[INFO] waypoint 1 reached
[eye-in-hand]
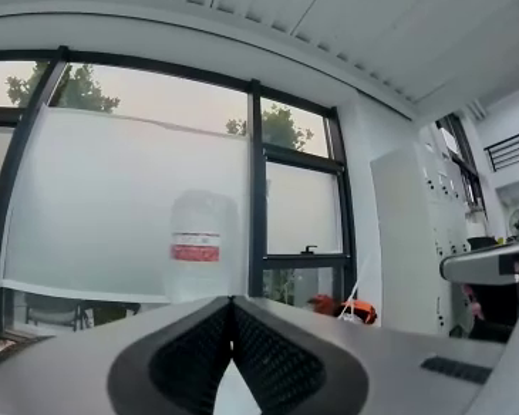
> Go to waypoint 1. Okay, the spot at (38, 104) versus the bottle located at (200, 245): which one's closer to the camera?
the bottle located at (200, 245)
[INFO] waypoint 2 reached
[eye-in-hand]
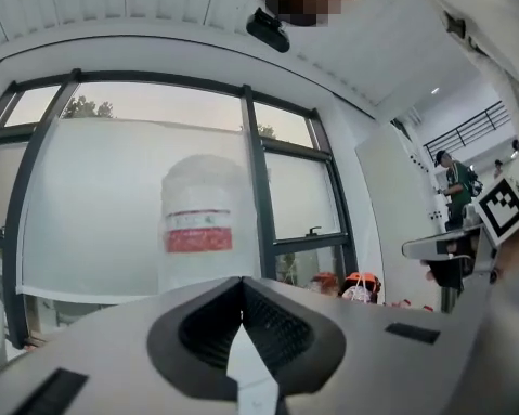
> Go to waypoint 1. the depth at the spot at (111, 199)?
~1.1 meters
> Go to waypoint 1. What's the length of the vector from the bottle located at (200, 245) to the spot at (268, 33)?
~1.7 meters
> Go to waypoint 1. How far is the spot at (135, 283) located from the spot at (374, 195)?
~1.8 meters
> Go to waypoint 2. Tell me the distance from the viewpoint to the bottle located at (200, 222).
~0.4 meters
